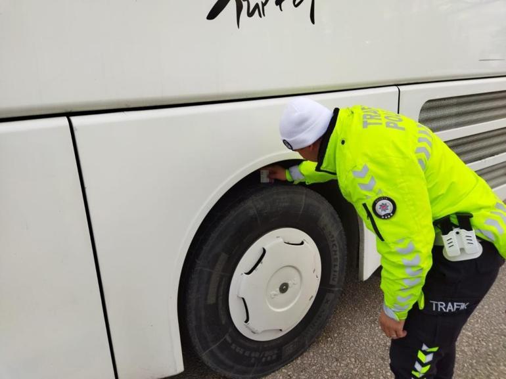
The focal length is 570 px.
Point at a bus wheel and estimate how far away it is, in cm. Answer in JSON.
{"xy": [263, 280], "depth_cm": 271.9}
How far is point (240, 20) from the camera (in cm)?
237.0
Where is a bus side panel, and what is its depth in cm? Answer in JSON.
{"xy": [169, 203], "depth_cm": 239.1}
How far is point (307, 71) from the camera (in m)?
2.616
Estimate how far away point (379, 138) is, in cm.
217.7
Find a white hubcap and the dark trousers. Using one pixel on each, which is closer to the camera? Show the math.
White hubcap: pixel (275, 284), depth ≈ 278.4 cm
Dark trousers: pixel (442, 314), depth ≈ 242.9 cm
Depths: 242.9 < 278.4
Answer: dark trousers
